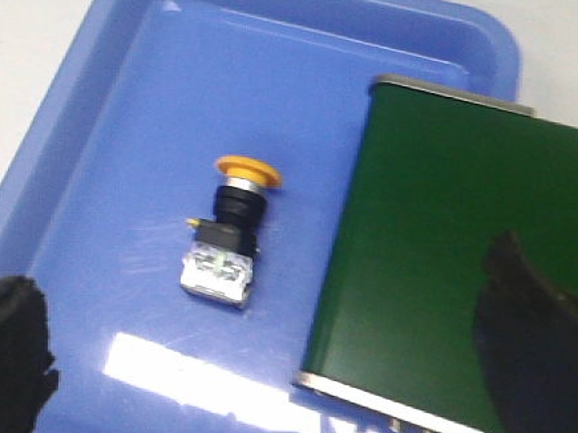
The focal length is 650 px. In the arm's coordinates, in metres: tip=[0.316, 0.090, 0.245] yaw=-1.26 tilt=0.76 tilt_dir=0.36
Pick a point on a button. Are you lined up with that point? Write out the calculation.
Button: at (227, 234)
Spot straight below the gripper: (263, 412)
Gap right in the image ≈ -0.020 m
Gap up in the image ≈ 0.085 m
Image right, in the arm's axes = (cos(yaw), sin(yaw)) = (cos(-1.26), sin(-1.26)) = (0.306, -0.952)
Image up, in the arm's axes = (-sin(yaw), cos(yaw)) = (0.952, 0.306)
Move = gap right × image right + gap up × image up = -0.020 × (0.306, -0.952) + 0.085 × (0.952, 0.306) = (0.075, 0.045) m
Goal = tip + move = (0.316, 0.090) + (0.075, 0.045) = (0.391, 0.135) m
Length of the move = √(0.075² + 0.045²) = 0.087 m
Lined up (within 0.02 m)? 0.087 ≥ 0.02, so no
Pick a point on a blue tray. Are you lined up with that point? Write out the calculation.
Blue tray: at (142, 33)
Spot straight below the gripper: (263, 412)
Gap right in the image ≈ -0.085 m
Gap up in the image ≈ 0.235 m
Image right, in the arm's axes = (cos(yaw), sin(yaw)) = (cos(-1.26), sin(-1.26)) = (0.306, -0.952)
Image up, in the arm's axes = (-sin(yaw), cos(yaw)) = (0.952, 0.306)
Move = gap right × image right + gap up × image up = -0.085 × (0.306, -0.952) + 0.235 × (0.952, 0.306) = (0.198, 0.153) m
Goal = tip + move = (0.316, 0.090) + (0.198, 0.153) = (0.514, 0.243) m
Length of the move = √(0.198² + 0.153²) = 0.250 m
Lined up (within 0.02 m)? 0.250 ≥ 0.02, so no
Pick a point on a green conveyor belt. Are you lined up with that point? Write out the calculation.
Green conveyor belt: at (473, 234)
Spot straight below the gripper: (263, 412)
Gap right in the image ≈ 0.097 m
Gap up in the image ≈ 0.077 m
Image right, in the arm's axes = (cos(yaw), sin(yaw)) = (cos(-1.26), sin(-1.26)) = (0.306, -0.952)
Image up, in the arm's axes = (-sin(yaw), cos(yaw)) = (0.952, 0.306)
Move = gap right × image right + gap up × image up = 0.097 × (0.306, -0.952) + 0.077 × (0.952, 0.306) = (0.103, -0.069) m
Goal = tip + move = (0.316, 0.090) + (0.103, -0.069) = (0.419, 0.021) m
Length of the move = √(0.103² + (-0.069)²) = 0.124 m
Lined up (within 0.02 m)? 0.124 ≥ 0.02, so no
